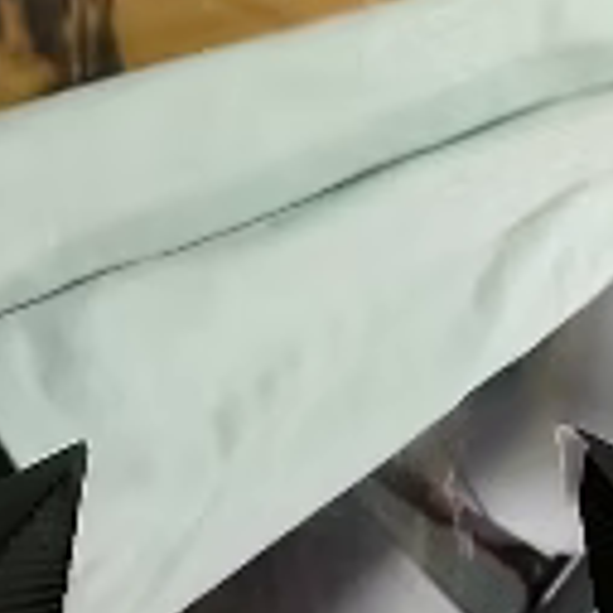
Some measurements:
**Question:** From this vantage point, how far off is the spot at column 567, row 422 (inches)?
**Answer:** From the lens, the spot at column 567, row 422 is about 22.9 in away.

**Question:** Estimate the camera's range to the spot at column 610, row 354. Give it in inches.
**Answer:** The range from the camera to the spot at column 610, row 354 is 24.2 in.

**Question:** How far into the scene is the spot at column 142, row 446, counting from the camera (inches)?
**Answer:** Along the camera's viewing axis, the spot at column 142, row 446 is 11.0 in out.

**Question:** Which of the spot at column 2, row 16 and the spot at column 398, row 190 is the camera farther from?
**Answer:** Seen from the camera, of the spot at column 2, row 16 and the spot at column 398, row 190 the further one is the spot at column 398, row 190.

